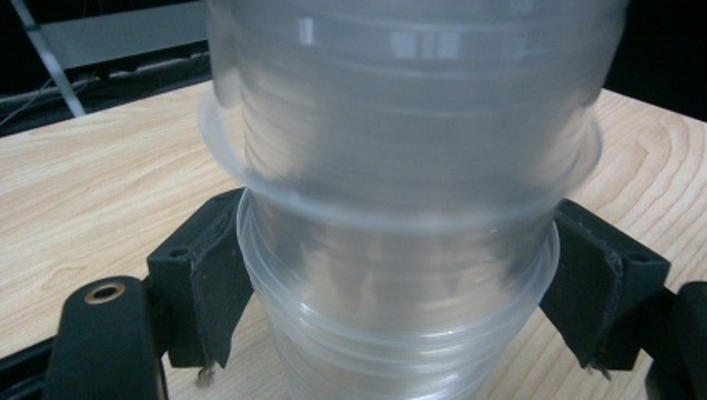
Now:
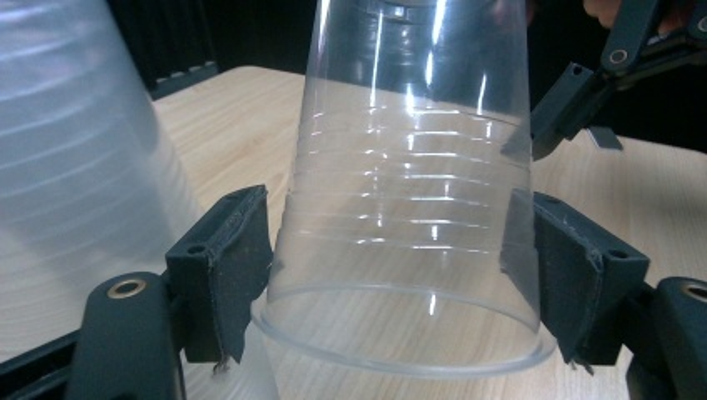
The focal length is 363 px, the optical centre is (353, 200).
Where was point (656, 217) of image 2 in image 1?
out of view
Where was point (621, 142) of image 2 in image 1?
out of view
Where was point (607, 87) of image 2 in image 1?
moved
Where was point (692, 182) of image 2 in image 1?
out of view
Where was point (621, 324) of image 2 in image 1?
on the gripper
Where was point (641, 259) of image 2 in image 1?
on the gripper
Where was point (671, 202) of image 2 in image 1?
out of view
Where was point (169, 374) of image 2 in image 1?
on the gripper
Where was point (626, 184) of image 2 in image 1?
out of view
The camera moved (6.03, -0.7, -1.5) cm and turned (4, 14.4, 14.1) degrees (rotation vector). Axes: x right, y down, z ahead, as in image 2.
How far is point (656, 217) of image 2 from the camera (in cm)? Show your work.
Same point in image 1: out of view, so can't triangulate
Depth by eye: about 27.2 cm
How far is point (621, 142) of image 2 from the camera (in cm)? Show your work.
Same point in image 1: out of view, so can't triangulate
Depth by eye: about 36.4 cm
